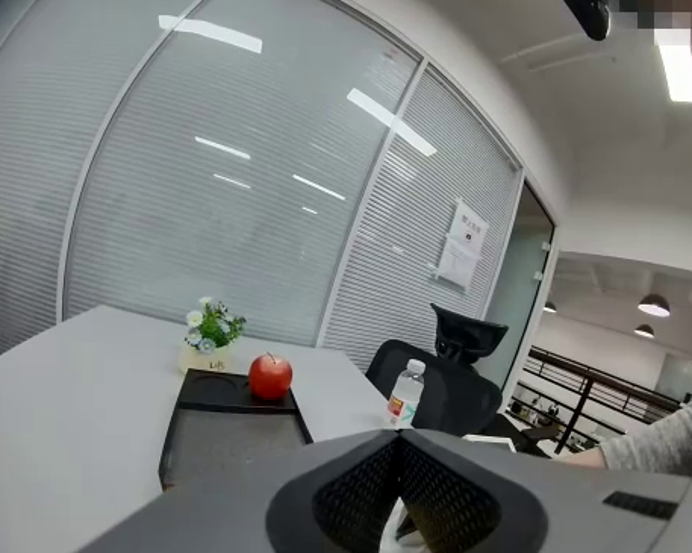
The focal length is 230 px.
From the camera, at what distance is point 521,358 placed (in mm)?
1764

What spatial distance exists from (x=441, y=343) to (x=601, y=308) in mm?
4047

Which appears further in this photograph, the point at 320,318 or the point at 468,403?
the point at 320,318

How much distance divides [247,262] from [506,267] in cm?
231.3

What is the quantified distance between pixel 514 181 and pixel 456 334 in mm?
1461

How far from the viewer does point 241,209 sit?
34.79 inches

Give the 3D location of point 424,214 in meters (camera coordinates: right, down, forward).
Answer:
(0.414, -0.347, 1.183)

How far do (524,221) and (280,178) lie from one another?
2408 millimetres

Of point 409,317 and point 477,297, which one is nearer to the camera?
point 409,317

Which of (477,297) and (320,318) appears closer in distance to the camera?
(320,318)

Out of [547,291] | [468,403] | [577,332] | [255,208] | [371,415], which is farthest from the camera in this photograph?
[577,332]

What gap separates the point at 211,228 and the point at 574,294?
494.7 centimetres

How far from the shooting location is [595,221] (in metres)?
1.569

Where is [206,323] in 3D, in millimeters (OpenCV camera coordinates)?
(-334, 101, 516)

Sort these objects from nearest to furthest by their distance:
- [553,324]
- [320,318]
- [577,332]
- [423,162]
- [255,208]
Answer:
[255,208]
[320,318]
[423,162]
[577,332]
[553,324]

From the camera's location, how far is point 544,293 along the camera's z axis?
5.888 ft

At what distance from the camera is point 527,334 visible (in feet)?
5.841

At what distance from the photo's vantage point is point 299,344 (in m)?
1.006

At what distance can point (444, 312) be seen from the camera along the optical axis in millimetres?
903

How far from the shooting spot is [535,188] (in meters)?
1.547

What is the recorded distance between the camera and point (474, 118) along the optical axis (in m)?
1.261

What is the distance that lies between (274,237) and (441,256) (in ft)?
2.895

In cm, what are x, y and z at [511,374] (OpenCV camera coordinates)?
(164.6, 97.5, 176.8)
